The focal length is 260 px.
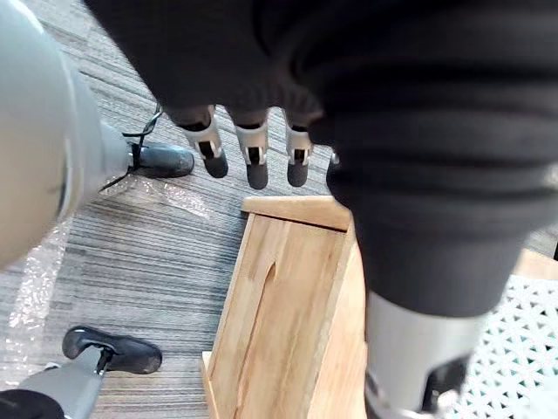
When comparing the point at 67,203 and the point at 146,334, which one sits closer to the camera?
the point at 67,203

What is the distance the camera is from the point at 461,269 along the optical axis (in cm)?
5.5

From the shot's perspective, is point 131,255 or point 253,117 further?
point 131,255

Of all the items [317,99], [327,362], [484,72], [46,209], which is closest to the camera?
[484,72]

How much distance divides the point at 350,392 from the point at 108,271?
537mm

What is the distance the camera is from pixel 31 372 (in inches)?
20.87

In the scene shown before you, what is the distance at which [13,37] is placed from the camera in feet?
0.405

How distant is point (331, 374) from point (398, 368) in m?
0.229

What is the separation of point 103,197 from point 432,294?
63.9 centimetres

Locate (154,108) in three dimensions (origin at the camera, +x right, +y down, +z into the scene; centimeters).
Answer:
(-28.2, -23.7, 55.9)

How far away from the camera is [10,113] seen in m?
0.125

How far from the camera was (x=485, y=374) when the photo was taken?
0.819 feet

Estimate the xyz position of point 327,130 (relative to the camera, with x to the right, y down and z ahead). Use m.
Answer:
(0.010, -0.022, 0.064)

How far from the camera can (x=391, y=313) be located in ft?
0.213

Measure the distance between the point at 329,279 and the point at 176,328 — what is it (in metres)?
0.512

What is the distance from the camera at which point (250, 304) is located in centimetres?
47.9

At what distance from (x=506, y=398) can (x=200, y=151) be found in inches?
13.30

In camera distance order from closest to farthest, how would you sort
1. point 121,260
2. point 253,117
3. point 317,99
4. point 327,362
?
point 317,99
point 253,117
point 327,362
point 121,260

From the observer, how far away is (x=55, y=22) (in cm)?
47.7

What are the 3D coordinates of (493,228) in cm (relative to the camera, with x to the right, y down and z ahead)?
(4.1, 0.2, 5.2)

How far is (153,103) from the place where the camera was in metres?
0.557

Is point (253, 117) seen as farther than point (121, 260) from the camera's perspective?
No

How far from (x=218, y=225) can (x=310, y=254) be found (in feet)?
1.238
